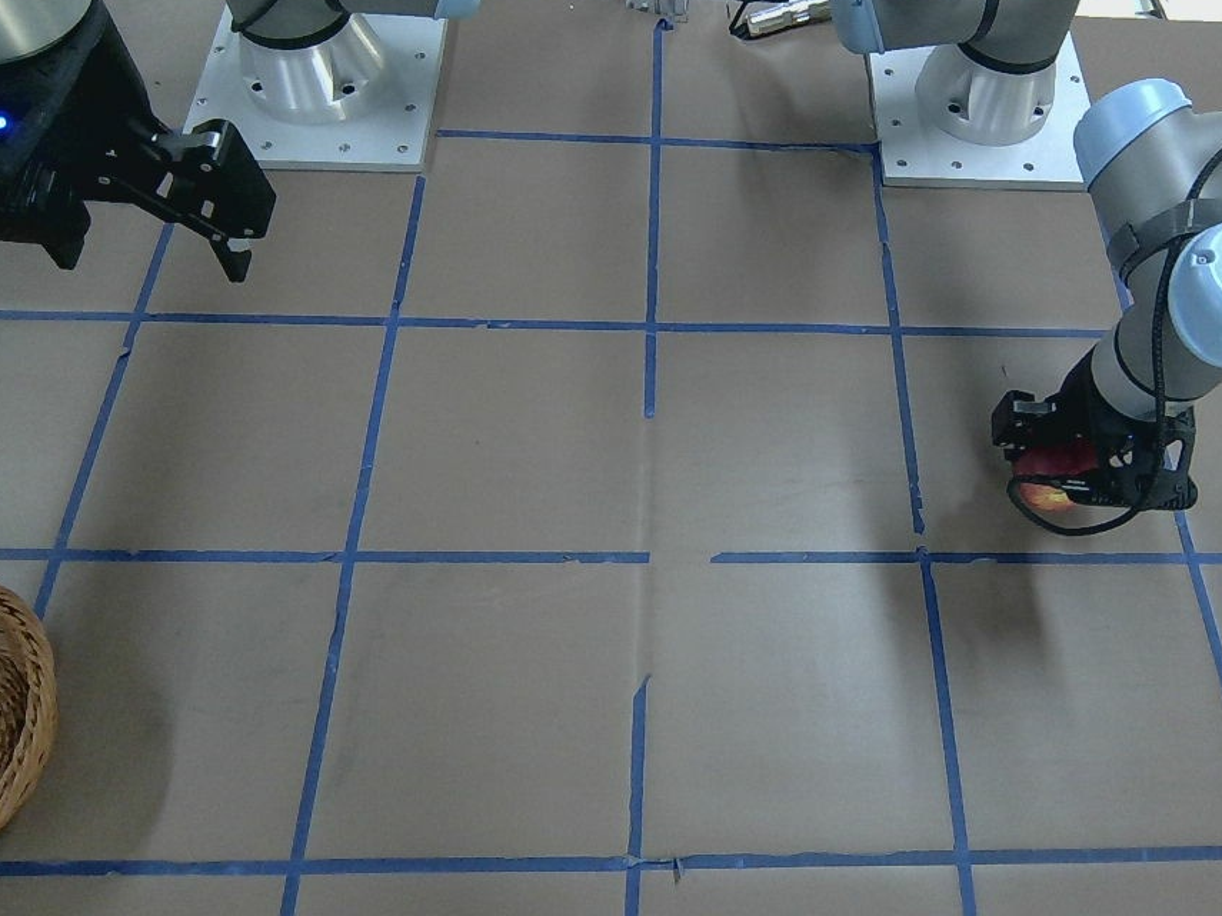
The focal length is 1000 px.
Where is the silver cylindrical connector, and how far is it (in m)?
(806, 10), 1.173 m
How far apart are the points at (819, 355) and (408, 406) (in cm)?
38.9
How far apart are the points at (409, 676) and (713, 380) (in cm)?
37.2
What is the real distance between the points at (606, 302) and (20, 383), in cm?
53.6
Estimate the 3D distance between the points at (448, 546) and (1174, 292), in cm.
59.8
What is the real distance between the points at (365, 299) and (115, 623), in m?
0.355
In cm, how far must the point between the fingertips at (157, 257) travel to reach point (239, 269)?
5.1
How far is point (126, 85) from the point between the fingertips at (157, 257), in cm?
13.8
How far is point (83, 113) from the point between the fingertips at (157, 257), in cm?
14.0
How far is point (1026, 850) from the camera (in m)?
0.750
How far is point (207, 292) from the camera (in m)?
0.967
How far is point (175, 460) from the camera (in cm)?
87.6
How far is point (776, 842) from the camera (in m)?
0.744
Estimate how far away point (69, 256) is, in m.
0.549
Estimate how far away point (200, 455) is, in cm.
87.9
